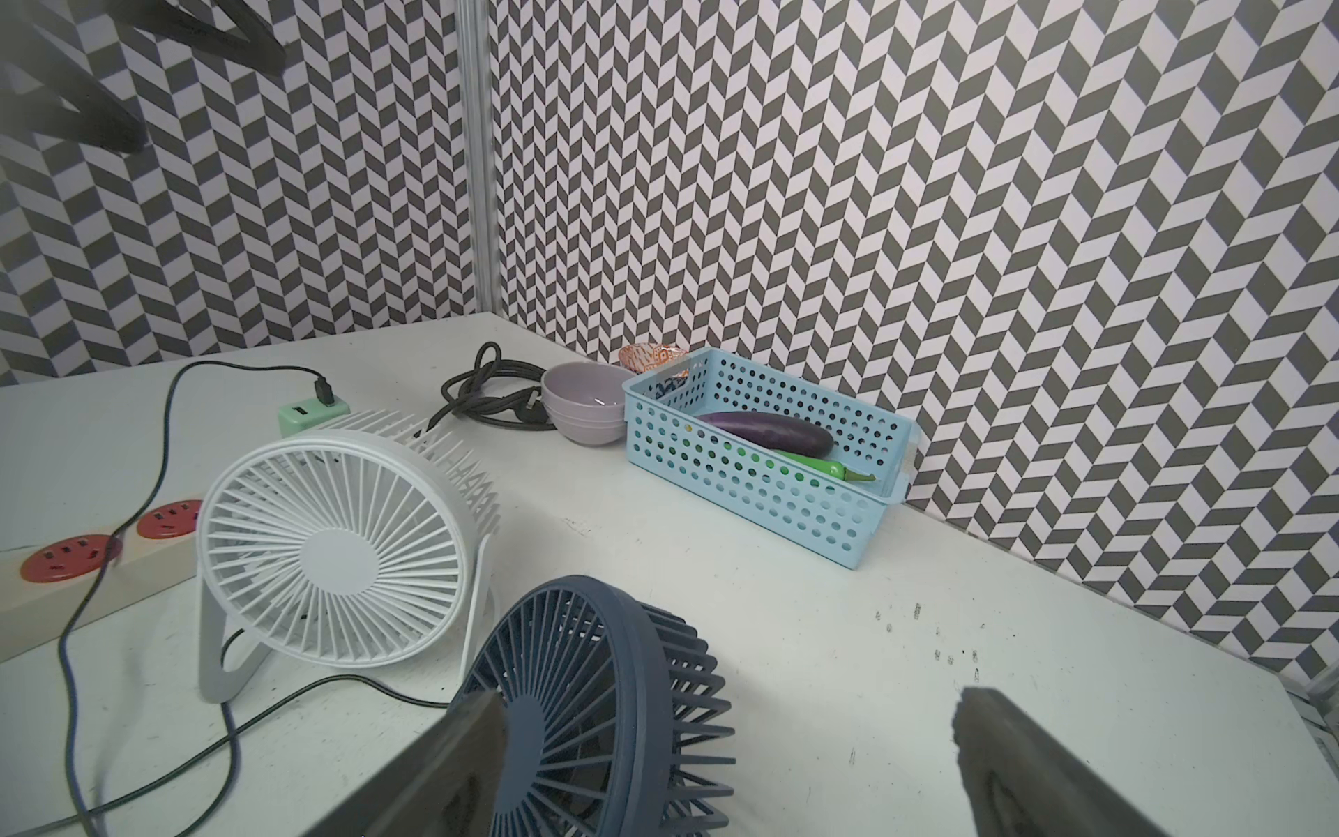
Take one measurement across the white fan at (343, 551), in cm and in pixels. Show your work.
Real size ~ 13.1 cm
Edge pixels: (330, 423), (356, 667)
Size in pixels = sqrt((356 - 330)**2 + (667 - 423)**2) = 245 px
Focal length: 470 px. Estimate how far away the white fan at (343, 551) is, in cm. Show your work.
Distance from the camera = focal length * real size / size in pixels = 470 * 13.1 / 245 = 25.1 cm
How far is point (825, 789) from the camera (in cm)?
27.6
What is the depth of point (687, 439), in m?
0.469
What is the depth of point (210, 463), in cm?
40.2
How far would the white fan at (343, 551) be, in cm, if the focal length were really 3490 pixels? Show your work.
Distance from the camera = focal length * real size / size in pixels = 3490 * 13.1 / 245 = 186.6 cm
